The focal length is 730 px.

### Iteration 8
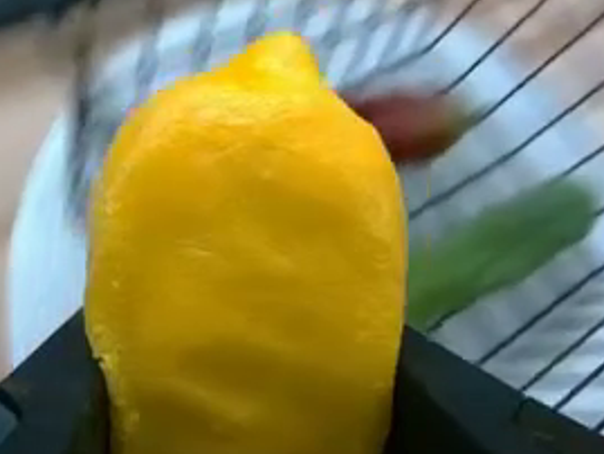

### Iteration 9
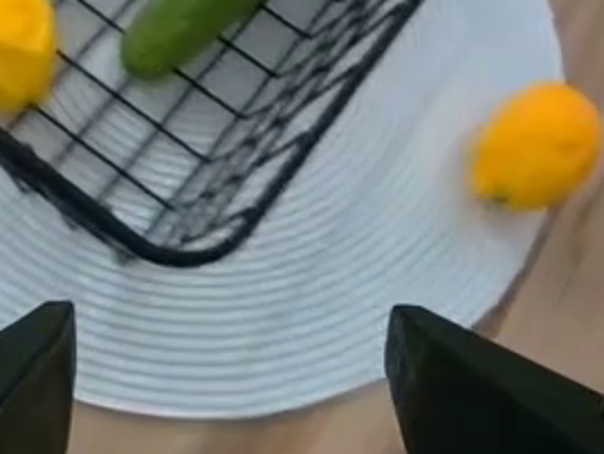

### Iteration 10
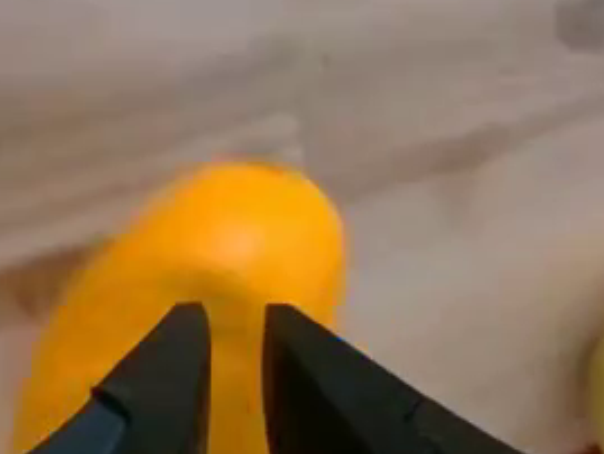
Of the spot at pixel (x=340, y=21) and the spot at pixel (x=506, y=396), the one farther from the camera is the spot at pixel (x=506, y=396).
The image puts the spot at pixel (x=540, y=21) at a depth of 9.2 inches.
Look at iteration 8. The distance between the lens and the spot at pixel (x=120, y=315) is 3.2 inches.
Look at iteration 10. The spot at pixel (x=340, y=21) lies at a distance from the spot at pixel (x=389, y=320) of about 3.6 inches.
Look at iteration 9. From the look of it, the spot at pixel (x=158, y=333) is 11.8 inches from the camera.
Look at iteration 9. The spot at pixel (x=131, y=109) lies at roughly 12.7 inches from the camera.
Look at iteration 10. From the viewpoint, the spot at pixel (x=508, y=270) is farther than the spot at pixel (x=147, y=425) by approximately 7.2 inches.
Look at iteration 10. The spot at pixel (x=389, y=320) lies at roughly 9.1 inches from the camera.
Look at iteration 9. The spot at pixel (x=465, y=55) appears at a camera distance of 15.2 inches.
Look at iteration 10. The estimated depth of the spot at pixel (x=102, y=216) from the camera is 7.1 inches.
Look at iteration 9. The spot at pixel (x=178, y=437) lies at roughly 11.6 inches from the camera.
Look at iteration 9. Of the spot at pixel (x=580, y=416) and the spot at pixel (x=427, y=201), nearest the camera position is the spot at pixel (x=580, y=416).
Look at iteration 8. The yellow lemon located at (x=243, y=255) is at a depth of 3.1 inches.
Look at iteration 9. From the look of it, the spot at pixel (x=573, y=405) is 3.1 inches from the camera.
